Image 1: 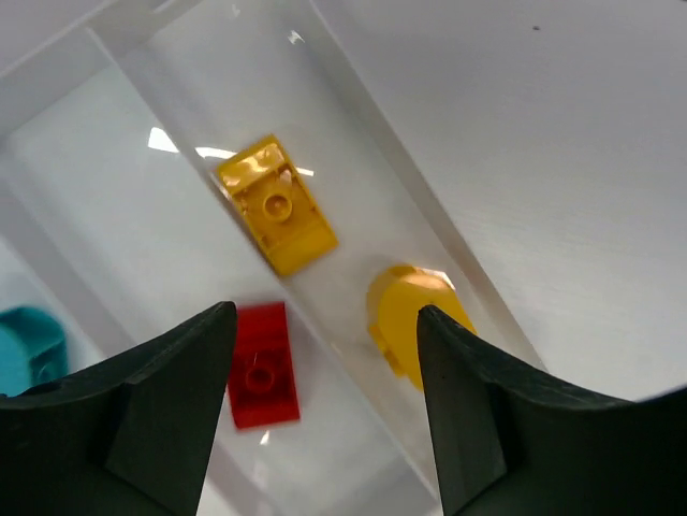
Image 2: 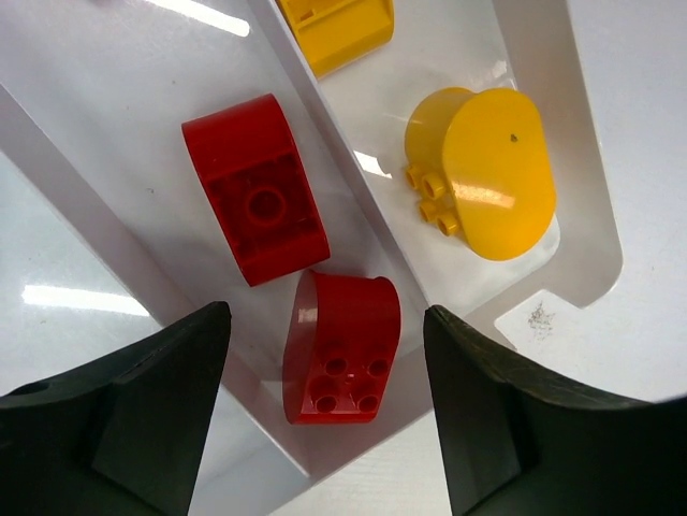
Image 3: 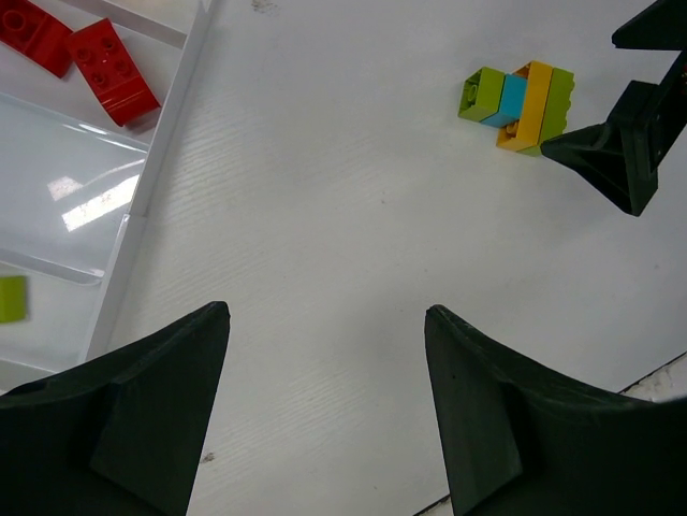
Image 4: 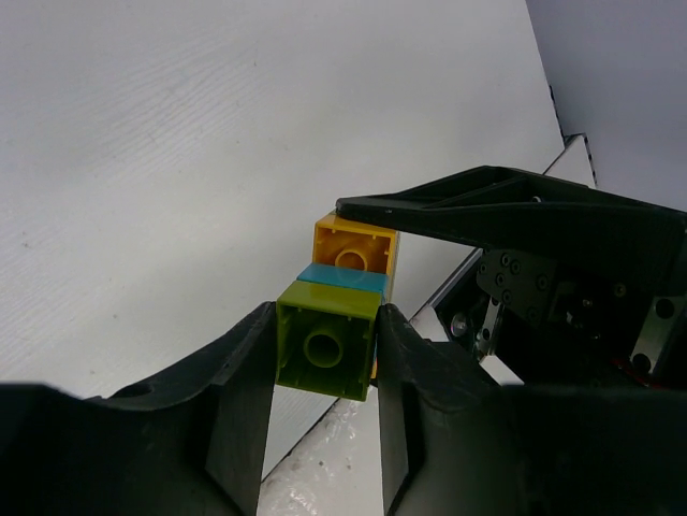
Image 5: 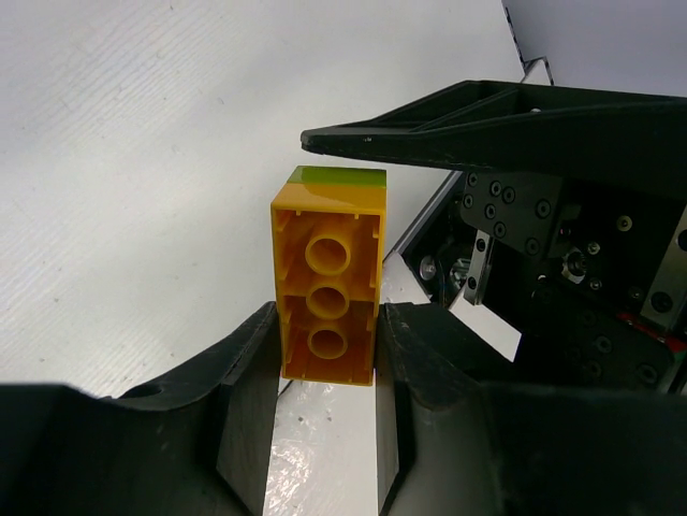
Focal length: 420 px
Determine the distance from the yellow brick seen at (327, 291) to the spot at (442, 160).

54 millimeters or so.

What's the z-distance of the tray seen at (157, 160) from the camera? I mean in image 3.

Estimated at 298 millimeters.

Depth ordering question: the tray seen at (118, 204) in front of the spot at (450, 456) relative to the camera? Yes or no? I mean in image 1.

no

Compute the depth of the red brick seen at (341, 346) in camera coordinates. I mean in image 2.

About 147 millimeters from the camera.

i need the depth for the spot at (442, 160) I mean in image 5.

Close to 129 millimeters.

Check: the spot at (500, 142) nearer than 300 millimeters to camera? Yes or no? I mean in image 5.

yes

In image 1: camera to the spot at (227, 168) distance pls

Somewhere near 178 millimeters.

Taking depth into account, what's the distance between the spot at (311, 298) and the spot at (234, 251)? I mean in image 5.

Roughly 229 millimeters.

